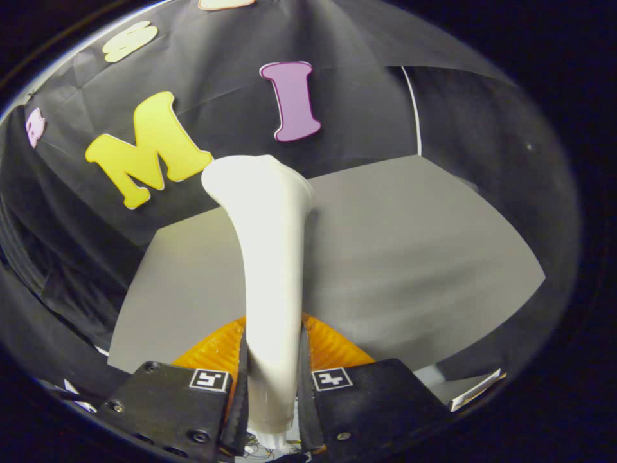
camera to the point at (311, 120) longer than camera to the grey table seen at (404, 257)? If something is missing from the image, reply "none". Answer: Yes.
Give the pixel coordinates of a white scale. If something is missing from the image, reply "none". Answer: none
